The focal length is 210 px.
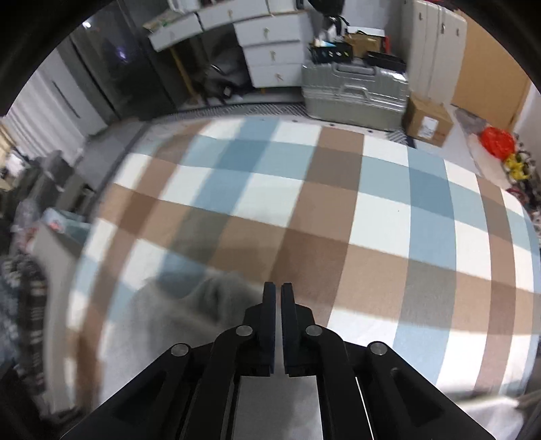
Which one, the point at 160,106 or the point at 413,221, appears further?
the point at 160,106

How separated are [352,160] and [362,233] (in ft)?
0.31

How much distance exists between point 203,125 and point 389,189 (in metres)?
0.29

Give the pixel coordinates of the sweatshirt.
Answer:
(189, 305)

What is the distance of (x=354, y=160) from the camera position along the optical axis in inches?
8.69

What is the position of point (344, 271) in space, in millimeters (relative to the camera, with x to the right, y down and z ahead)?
(58, 32, 169)

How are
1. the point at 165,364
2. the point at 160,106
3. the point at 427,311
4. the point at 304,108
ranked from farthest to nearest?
1. the point at 160,106
2. the point at 304,108
3. the point at 427,311
4. the point at 165,364

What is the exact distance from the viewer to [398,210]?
18.5 cm

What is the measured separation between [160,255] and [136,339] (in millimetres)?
95

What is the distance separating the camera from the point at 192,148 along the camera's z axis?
271 millimetres

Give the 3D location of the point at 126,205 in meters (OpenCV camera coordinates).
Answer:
(-0.207, -0.039, 0.233)

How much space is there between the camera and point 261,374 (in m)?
0.06

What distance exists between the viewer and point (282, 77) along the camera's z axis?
892 millimetres

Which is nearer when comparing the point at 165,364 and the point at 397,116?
the point at 165,364

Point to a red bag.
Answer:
(497,140)

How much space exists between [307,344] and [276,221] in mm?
141

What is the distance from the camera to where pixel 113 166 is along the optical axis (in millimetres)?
1193

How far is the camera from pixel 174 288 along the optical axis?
180 millimetres

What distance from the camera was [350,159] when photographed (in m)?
0.22
